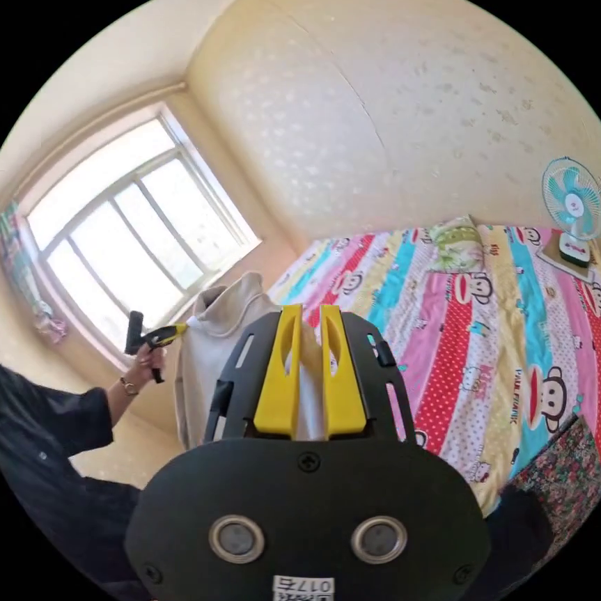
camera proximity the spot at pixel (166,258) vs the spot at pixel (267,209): the spot at pixel (166,258)
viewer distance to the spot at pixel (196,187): 174 centimeters
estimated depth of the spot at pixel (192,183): 171 centimeters
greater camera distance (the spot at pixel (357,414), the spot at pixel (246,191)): the spot at pixel (246,191)
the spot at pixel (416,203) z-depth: 103 centimeters
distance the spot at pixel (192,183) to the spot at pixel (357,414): 242 centimeters
